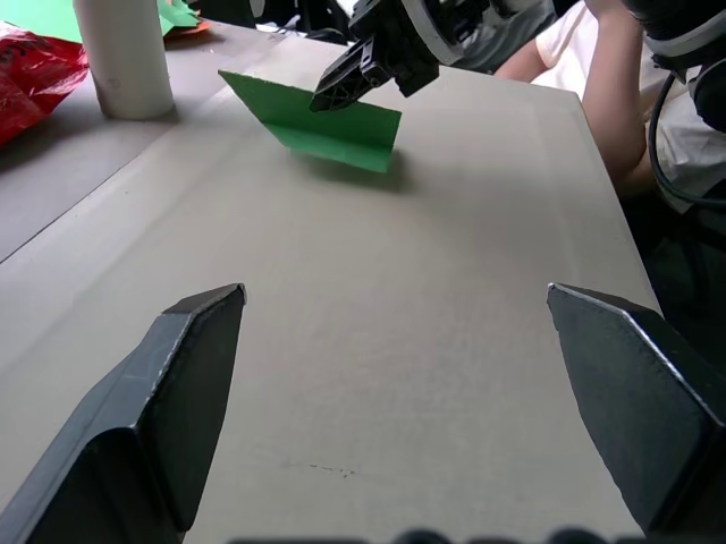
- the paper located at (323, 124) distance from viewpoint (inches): 14.4
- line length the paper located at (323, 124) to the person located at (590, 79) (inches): 24.3
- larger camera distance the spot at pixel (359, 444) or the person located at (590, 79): person located at (590, 79)
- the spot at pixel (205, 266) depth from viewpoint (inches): 10.6
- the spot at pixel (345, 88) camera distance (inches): 12.6
